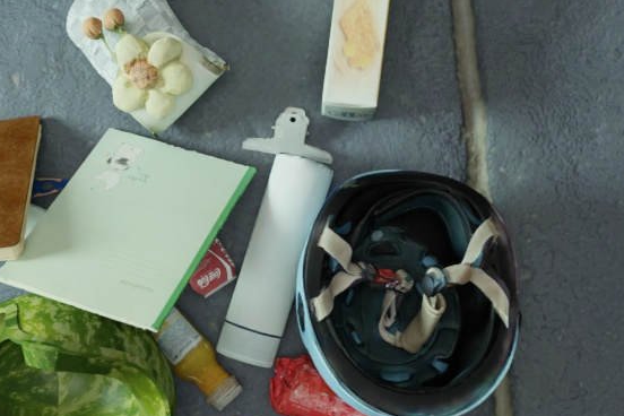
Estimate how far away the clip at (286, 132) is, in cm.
114.2
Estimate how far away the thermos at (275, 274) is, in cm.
113.5
